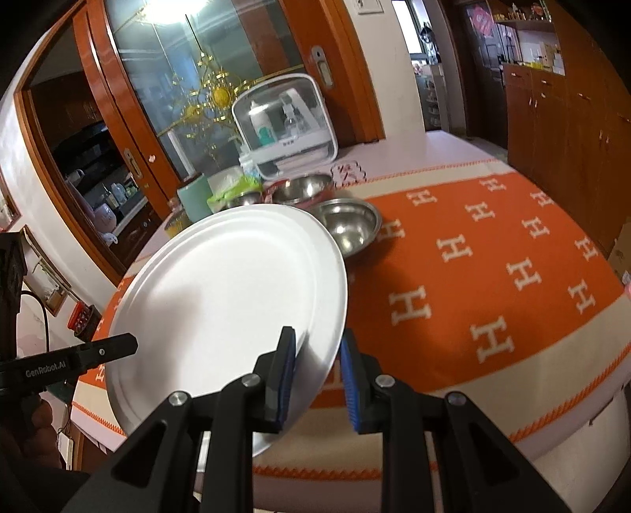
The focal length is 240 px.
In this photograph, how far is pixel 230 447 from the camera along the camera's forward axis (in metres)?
0.046

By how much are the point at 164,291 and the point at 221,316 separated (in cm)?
8.0

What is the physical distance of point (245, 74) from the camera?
22.73 inches

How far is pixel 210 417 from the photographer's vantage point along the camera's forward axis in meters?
0.062

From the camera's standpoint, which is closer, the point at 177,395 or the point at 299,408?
the point at 177,395

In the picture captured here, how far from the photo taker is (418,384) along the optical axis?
201mm

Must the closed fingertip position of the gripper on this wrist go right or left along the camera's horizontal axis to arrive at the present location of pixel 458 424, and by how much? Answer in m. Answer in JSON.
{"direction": "right", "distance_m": 0.040}

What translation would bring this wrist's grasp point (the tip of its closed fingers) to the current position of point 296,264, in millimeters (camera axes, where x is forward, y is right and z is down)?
(24, -14, -41)

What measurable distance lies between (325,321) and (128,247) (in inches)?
69.53

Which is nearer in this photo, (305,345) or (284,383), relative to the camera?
(284,383)

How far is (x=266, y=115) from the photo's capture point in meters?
0.583

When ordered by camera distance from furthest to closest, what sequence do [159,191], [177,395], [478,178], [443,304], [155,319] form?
1. [159,191]
2. [478,178]
3. [443,304]
4. [155,319]
5. [177,395]

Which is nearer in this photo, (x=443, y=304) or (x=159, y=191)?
(x=443, y=304)

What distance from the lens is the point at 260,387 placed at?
0.240 ft

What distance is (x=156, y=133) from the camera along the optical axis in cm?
65.9

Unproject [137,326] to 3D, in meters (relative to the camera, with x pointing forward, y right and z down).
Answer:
(0.166, -0.158, 0.049)

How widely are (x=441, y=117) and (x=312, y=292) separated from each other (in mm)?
3417

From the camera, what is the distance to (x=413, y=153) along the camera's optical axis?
56.9cm

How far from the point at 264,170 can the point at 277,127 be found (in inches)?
5.54

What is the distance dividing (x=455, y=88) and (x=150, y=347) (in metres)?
3.633

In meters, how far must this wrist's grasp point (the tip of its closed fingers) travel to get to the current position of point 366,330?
0.148

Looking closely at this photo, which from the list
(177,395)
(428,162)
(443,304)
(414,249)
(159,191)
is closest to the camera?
(177,395)

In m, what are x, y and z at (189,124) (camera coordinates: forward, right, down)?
(0.671, -0.464, -0.541)

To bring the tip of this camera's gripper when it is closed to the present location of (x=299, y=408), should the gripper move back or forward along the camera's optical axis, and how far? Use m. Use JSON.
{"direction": "back", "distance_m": 0.037}

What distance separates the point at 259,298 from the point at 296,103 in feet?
1.987

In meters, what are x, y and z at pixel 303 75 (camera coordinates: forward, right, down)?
(0.495, -0.035, -0.531)

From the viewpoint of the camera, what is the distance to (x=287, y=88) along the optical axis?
20.91 inches
